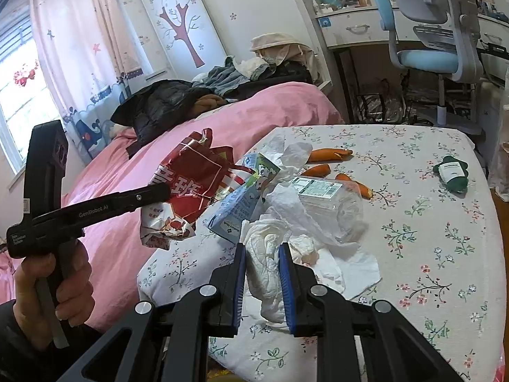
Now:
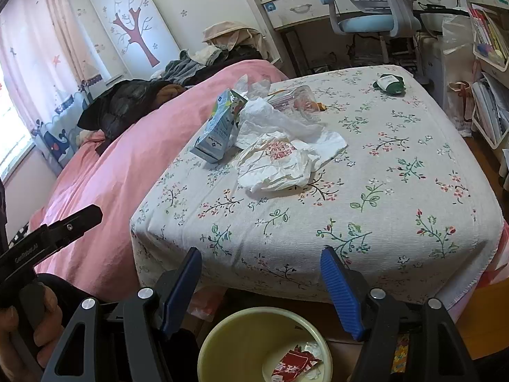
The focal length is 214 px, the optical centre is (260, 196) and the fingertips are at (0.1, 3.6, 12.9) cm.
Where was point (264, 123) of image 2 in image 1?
[292, 220]
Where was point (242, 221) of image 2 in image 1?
[238, 346]
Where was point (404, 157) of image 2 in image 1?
[434, 317]
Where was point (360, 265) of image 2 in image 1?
out of view
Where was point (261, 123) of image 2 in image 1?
[289, 219]
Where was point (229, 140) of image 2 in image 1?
[251, 216]
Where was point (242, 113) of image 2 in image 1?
[268, 197]
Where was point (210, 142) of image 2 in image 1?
[225, 228]
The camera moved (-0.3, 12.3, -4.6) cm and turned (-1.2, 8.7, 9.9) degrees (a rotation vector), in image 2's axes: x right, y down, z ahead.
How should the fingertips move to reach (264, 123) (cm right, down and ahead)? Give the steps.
Same point in image 1: (292, 220)
Lens distortion: small
With the camera's turn undone = (292, 220) rotated by (1.2, -8.7, -9.9) degrees = (263, 212)
Shift in y = 212 - 123 = 89 px
Pixels from centre = 212 - 196 = 16 px
Depth = (focal length · move down - pixels from centre · move ahead) / shift = (214 · 12.3 - 16 · (-4.6)) / 89 = (2632.2 - (-73.6)) / 89 = 2705.8 / 89 = 30.4 cm
Right of the camera ≈ 0.6 cm
Down from the camera ≈ -10.7 cm
Offset = (right, down, depth) - fingertips = (0.6, -10.7, 30.4) - (0.1, 3.6, 12.9) = (0.5, -14.3, 17.5) cm
Between the fingers? no
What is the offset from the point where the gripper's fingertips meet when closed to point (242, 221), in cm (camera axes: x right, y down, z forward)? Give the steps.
Same point in image 1: (238, 346)
Lens distortion: too large to triangulate
Depth by eye ≈ 22.0 cm
Right of the camera = (x - centre x) · depth / focal length = (242 - 260) · 22.0 / 214 = -1.9 cm
Down from the camera = (y - centre y) · depth / focal length = (221 - 196) · 22.0 / 214 = 2.6 cm
Offset = (right, down, depth) - fingertips = (-1.9, 2.6, 22.0) - (0.1, 3.6, 12.9) = (-2.0, -1.0, 9.1) cm
Between the fingers? no
